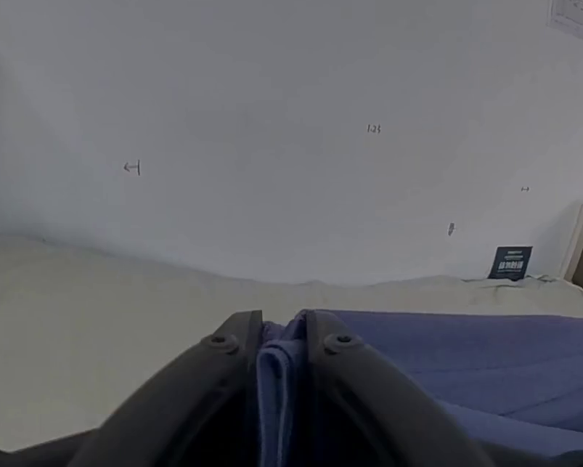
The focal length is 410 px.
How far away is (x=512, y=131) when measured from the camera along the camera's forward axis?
118.7 centimetres

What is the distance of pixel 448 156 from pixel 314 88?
0.471m

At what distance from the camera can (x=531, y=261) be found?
4.628 feet

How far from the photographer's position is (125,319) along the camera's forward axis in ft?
2.852

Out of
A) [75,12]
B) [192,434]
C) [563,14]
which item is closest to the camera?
[192,434]

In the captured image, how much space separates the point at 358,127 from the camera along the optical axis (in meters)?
1.101

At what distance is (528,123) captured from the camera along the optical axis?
118.4 centimetres

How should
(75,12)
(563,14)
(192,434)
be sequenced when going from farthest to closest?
(563,14) > (75,12) > (192,434)

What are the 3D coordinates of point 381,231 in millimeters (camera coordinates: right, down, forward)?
(273, -2, 1242)

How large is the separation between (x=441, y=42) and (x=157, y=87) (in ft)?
2.644

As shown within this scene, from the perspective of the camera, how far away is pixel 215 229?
1.156 meters

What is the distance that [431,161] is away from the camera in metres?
1.179

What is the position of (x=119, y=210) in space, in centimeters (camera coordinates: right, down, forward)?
(-48.1, -5.0, 109.4)

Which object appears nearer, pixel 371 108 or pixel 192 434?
pixel 192 434

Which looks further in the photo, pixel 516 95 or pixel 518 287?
pixel 518 287

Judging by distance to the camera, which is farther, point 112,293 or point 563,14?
point 563,14

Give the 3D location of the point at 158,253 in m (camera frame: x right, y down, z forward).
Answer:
(-0.381, 0.066, 1.160)

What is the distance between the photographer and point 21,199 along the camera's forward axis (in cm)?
103.9

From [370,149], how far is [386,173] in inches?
3.56

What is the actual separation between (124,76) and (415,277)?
1.075 metres

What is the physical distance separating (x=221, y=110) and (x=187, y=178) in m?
0.208

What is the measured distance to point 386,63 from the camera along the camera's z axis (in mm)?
1040

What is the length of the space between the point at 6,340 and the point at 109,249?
0.485 metres
